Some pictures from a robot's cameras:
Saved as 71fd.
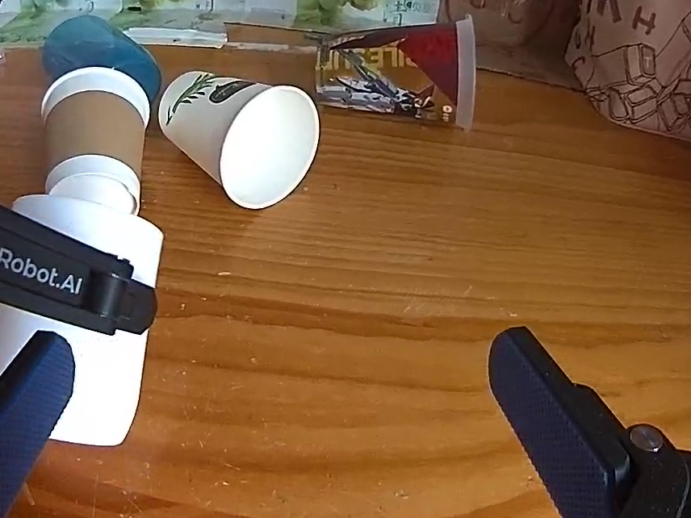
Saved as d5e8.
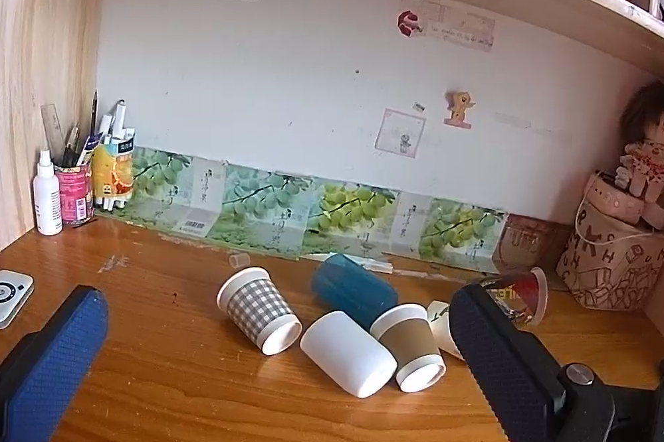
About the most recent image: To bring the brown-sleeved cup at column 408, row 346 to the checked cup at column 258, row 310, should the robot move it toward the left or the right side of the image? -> left
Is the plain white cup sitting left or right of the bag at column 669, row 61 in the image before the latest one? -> left
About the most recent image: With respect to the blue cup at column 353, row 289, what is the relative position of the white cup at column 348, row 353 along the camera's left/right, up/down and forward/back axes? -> 25 mm left; 35 mm down; 114 mm back
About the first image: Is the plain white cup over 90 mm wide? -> no
